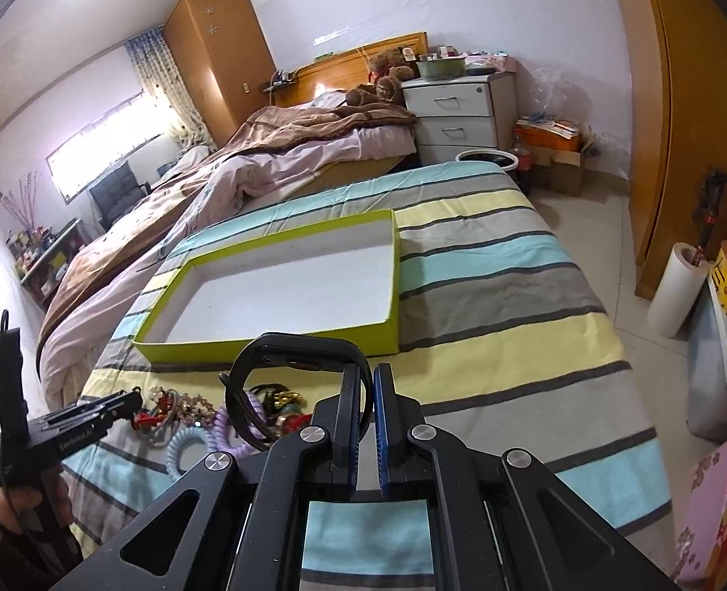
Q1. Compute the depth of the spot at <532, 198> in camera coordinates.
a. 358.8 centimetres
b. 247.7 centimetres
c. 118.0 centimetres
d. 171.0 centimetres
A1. c

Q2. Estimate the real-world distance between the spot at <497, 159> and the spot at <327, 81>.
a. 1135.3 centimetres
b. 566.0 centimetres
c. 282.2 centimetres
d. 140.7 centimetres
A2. d

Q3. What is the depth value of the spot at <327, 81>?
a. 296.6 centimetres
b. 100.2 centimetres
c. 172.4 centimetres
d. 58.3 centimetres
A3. c

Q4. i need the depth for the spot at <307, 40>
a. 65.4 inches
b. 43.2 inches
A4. a

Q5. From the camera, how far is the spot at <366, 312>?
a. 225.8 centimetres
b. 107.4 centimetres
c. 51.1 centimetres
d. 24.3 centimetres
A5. d

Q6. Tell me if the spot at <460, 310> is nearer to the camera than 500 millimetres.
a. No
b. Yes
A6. b

